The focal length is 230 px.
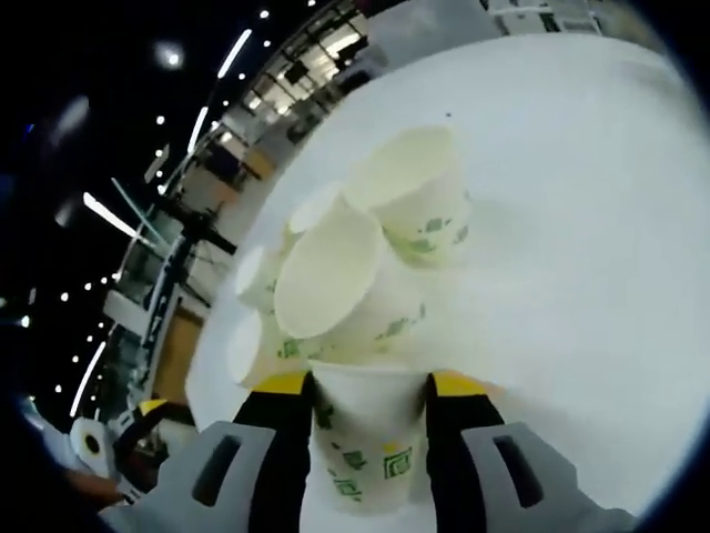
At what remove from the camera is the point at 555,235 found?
0.122 meters

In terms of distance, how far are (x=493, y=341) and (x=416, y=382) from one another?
63mm

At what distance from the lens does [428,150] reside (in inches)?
4.66

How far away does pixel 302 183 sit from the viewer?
46.0cm

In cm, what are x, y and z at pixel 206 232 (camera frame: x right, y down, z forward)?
(-46.7, -10.7, 56.4)

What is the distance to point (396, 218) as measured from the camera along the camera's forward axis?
0.408 ft

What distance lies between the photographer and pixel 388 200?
0.383ft

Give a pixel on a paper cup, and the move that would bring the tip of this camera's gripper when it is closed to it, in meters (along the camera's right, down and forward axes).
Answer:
(366, 450), offset (-0.011, 0.025, -0.046)

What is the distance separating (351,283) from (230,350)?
0.345ft

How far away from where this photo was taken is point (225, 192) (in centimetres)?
457.0

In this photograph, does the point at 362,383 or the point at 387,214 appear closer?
the point at 362,383

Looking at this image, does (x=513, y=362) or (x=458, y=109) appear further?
(x=458, y=109)

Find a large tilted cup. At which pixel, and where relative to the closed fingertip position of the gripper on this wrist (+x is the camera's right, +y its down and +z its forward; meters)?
[331,278], offset (-0.028, -0.051, -0.015)

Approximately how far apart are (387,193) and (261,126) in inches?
211.92

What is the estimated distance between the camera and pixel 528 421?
84 millimetres

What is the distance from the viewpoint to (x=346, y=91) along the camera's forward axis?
11.283ft

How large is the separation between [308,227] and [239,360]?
0.097 metres

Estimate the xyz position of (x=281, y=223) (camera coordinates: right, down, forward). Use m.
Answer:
(-0.159, -0.085, 0.412)

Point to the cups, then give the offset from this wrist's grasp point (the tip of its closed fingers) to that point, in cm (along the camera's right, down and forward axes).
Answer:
[428, 200], offset (2.1, -9.2, -1.1)

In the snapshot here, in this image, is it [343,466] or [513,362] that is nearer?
[343,466]
